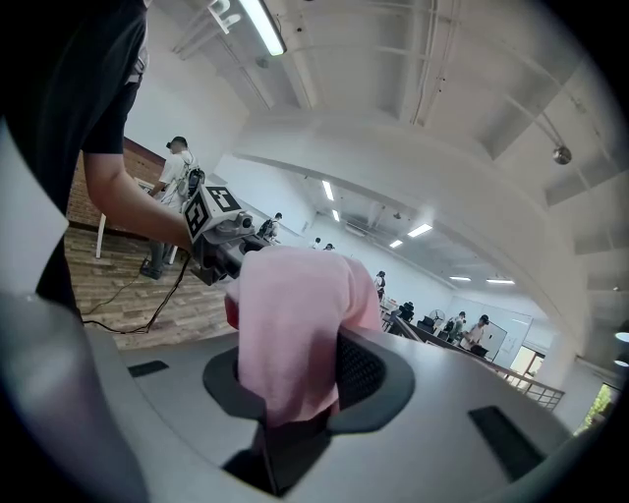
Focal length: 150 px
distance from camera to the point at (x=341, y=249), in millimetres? Roughly 5963 mm.
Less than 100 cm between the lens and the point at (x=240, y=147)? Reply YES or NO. NO
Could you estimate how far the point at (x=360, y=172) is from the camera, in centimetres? Depth: 167.6 cm.
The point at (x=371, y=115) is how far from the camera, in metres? The point at (x=371, y=115) sits about 1.641 m away.
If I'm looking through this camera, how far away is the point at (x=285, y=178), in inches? Close to 166.7 in.
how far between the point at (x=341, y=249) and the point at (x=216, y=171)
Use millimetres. Roughly 4912 mm in a straight line.
